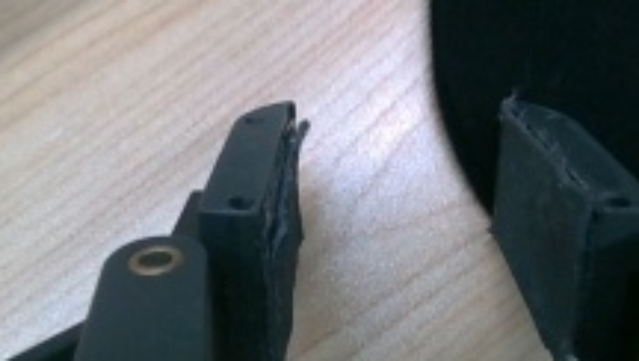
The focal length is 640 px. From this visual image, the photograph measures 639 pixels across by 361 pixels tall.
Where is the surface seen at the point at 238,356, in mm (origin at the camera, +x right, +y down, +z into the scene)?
(-9, 20, 77)

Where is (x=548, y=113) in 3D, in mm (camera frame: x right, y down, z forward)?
(34, -10, 94)

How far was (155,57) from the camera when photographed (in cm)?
12.8

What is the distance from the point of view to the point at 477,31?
0.409ft

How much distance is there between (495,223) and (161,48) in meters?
0.07

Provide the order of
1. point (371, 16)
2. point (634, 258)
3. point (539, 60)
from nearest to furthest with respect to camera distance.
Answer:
point (634, 258) < point (539, 60) < point (371, 16)

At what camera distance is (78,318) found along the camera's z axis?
11.5 centimetres

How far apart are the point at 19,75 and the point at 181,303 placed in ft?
0.29

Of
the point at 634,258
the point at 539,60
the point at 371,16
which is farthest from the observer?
the point at 371,16

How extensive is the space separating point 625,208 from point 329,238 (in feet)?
0.18

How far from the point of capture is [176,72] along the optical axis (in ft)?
0.42

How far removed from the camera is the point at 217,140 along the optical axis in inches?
4.83

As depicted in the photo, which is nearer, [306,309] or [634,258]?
[634,258]

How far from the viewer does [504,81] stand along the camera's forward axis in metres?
0.11

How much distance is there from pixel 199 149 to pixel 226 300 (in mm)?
52

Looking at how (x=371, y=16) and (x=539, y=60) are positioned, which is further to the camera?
(x=371, y=16)

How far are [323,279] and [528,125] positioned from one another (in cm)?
4.5

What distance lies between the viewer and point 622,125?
0.10m

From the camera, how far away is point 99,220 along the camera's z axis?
0.12m

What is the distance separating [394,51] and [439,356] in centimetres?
5.7

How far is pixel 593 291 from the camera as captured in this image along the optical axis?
0.240ft

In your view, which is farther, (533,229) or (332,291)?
(332,291)

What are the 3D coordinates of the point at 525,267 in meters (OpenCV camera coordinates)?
(0.030, 0.012, 0.093)
